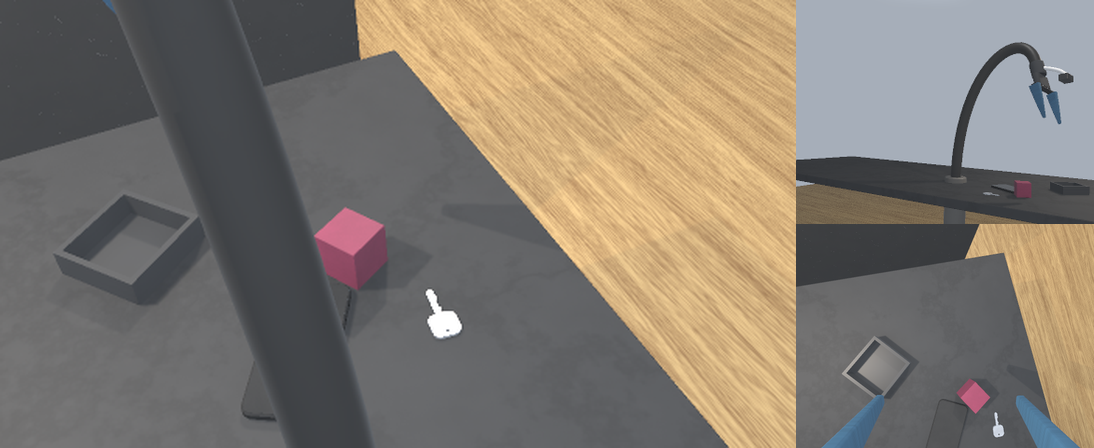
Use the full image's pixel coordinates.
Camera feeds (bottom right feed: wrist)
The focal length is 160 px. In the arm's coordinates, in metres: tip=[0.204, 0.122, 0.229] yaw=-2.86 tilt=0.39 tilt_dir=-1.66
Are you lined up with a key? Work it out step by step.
Key: at (997, 428)
Going straight down, the gripper lands at: (933, 368)
Error right in the picture ≈ 0.156 m
Error up in the picture ≈ -0.144 m
Picture right, in the arm's axes = (cos(yaw), sin(yaw)) = (cos(-2.86), sin(-2.86)) = (-0.961, -0.278)
Picture up, in the arm's axes = (-sin(yaw), cos(yaw)) = (0.278, -0.961)
Move = error right * picture right + error up * picture up = 0.156 * (-0.961, -0.278) + (-0.144) * (0.278, -0.961) = (-0.190, 0.095) m
New position = tip + move = (0.204, 0.122) + (-0.190, 0.095) = (0.014, 0.217) m
Length of the move = sqrt((-0.190)^2 + 0.095^2) = 0.212 m
Lined up (within 0.02 m)? 0.212 >= 0.02, so no
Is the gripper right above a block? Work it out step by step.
Block: at (973, 395)
Going straight down, the gripper lands at: (933, 368)
Error right in the picture ≈ 0.083 m
Error up in the picture ≈ -0.054 m
Picture right, in the arm's axes = (cos(yaw), sin(yaw)) = (cos(-2.86), sin(-2.86)) = (-0.961, -0.278)
Picture up, in the arm's axes = (-sin(yaw), cos(yaw)) = (0.278, -0.961)
Move = error right * picture right + error up * picture up = 0.083 * (-0.961, -0.278) + (-0.054) * (0.278, -0.961) = (-0.095, 0.029) m
New position = tip + move = (0.204, 0.122) + (-0.095, 0.029) = (0.109, 0.151) m
Length of the move = sqrt((-0.095)^2 + 0.029^2) = 0.099 m
Lined up (within 0.02 m)? 0.099 >= 0.02, so no
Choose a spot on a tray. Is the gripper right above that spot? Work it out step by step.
Tray: at (876, 367)
Going straight down, the gripper lands at: (933, 368)
Error right in the picture ≈ -0.131 m
Error up in the picture ≈ 0.005 m
Picture right, in the arm's axes = (cos(yaw), sin(yaw)) = (cos(-2.86), sin(-2.86)) = (-0.961, -0.278)
Picture up, in the arm's axes = (-sin(yaw), cos(yaw)) = (0.278, -0.961)
Move = error right * picture right + error up * picture up = -0.131 * (-0.961, -0.278) + 0.005 * (0.278, -0.961) = (0.127, 0.032) m
New position = tip + move = (0.204, 0.122) + (0.127, 0.032) = (0.331, 0.154) m
Length of the move = sqrt(0.127^2 + 0.032^2) = 0.131 m
Lined up (within 0.02 m)? 0.131 >= 0.02, so no
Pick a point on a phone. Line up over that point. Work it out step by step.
Phone: at (947, 424)
Going straight down, the gripper lands at: (933, 368)
Error right in the picture ≈ 0.033 m
Error up in the picture ≈ -0.127 m
Picture right, in the arm's axes = (cos(yaw), sin(yaw)) = (cos(-2.86), sin(-2.86)) = (-0.961, -0.278)
Picture up, in the arm's axes = (-sin(yaw), cos(yaw)) = (0.278, -0.961)
Move = error right * picture right + error up * picture up = 0.033 * (-0.961, -0.278) + (-0.127) * (0.278, -0.961) = (-0.067, 0.113) m
New position = tip + move = (0.204, 0.122) + (-0.067, 0.113) = (0.137, 0.235) m
Length of the move = sqrt((-0.067)^2 + 0.113^2) = 0.131 m
Lined up to begin with (within 0.02 m)? 0.131 >= 0.02, so no
